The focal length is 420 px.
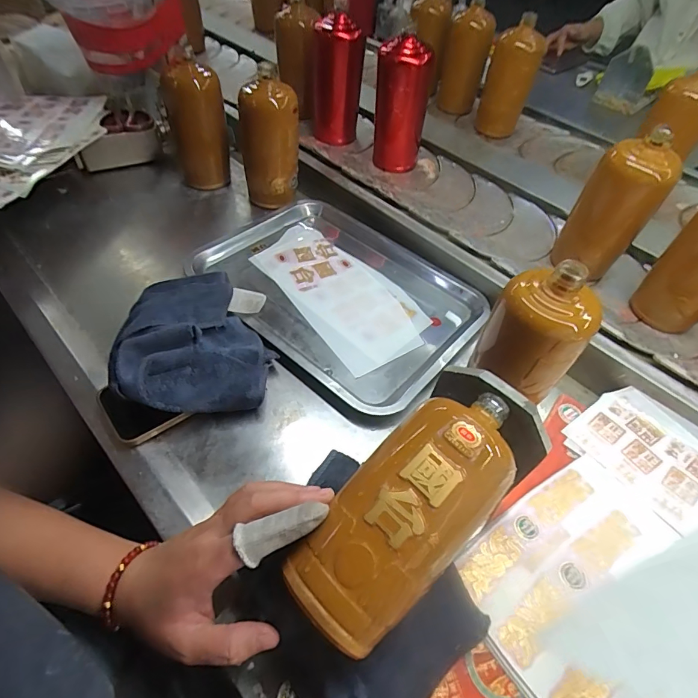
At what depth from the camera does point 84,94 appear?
2.301ft

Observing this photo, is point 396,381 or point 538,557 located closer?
point 538,557

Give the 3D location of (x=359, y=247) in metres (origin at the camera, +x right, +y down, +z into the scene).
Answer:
(0.016, -0.159, 0.652)

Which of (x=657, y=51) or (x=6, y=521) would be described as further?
(x=657, y=51)

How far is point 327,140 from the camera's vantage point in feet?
2.593

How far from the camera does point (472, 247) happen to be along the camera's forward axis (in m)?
0.609

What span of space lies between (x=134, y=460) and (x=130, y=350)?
103 millimetres

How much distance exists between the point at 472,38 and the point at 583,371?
0.747 meters

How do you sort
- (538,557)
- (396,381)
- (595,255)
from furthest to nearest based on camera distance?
(595,255)
(396,381)
(538,557)

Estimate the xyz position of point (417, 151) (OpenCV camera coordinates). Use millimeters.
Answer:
(124, -355, 751)

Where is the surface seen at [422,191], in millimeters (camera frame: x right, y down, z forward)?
(125, -268, 709)

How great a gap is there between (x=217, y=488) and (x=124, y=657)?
133mm

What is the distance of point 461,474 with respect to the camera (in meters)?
0.263

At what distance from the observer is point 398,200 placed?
671 millimetres

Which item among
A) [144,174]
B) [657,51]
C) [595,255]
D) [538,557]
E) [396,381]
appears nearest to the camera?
[538,557]

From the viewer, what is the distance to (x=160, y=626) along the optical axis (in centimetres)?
27.0

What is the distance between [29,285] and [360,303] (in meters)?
0.427

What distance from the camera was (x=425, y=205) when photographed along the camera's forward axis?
67.5 centimetres

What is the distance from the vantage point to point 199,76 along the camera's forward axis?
0.609m

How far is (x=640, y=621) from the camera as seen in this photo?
319mm

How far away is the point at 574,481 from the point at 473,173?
55.7 centimetres

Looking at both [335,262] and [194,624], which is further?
[335,262]

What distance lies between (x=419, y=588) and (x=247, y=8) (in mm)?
1678
